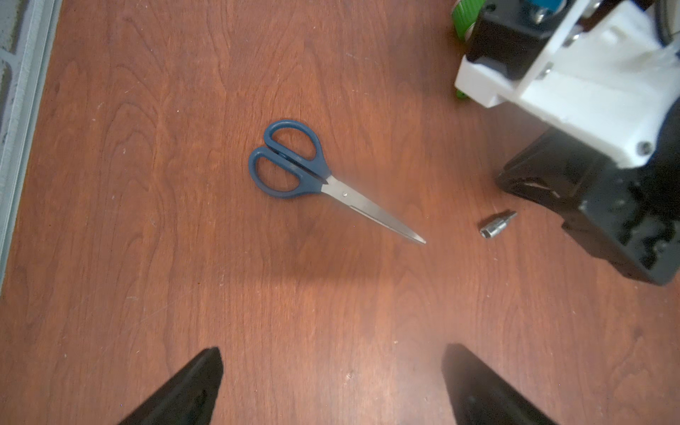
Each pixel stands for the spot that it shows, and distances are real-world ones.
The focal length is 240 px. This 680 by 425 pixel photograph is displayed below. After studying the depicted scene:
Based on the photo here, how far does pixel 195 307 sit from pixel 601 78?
299 mm

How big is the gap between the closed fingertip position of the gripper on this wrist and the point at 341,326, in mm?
110

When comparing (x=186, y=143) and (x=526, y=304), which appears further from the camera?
(x=186, y=143)

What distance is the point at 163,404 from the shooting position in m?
0.064

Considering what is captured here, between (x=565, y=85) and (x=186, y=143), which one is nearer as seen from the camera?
(x=565, y=85)

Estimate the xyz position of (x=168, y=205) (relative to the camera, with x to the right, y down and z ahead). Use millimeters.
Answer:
(-152, -11, 217)

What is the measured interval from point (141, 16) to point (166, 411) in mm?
344

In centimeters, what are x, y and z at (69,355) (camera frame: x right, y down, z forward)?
(-22.5, 10.8, 20.0)

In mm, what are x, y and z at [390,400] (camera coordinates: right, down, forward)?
(44, 137, 191)

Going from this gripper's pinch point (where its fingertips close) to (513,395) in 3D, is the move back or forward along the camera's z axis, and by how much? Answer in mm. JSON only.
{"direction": "back", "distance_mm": 30}

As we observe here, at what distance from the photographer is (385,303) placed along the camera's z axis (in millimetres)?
201

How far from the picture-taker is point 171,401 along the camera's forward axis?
0.066 m

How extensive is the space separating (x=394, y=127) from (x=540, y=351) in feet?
0.709

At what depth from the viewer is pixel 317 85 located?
231 mm

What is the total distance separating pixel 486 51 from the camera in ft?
0.457

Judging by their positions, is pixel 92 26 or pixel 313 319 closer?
pixel 313 319

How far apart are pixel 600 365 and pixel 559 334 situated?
1.45 inches

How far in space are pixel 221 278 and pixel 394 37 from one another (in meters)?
0.270

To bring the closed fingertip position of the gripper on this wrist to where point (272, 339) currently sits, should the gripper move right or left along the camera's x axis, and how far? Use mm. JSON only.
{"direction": "left", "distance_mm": 52}

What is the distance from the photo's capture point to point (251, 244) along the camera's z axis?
8.26 inches

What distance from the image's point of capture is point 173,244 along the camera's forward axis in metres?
0.211

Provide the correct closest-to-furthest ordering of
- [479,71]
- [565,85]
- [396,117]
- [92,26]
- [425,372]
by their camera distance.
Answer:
[565,85], [479,71], [425,372], [396,117], [92,26]

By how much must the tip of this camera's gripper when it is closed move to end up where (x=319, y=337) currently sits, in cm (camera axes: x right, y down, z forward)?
(-1.3, 4.2, 10.3)

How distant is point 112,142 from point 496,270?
368 mm

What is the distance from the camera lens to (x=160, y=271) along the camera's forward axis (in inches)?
8.20

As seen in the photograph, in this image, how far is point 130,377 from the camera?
19.6cm

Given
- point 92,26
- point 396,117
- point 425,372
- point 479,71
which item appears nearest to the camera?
point 479,71
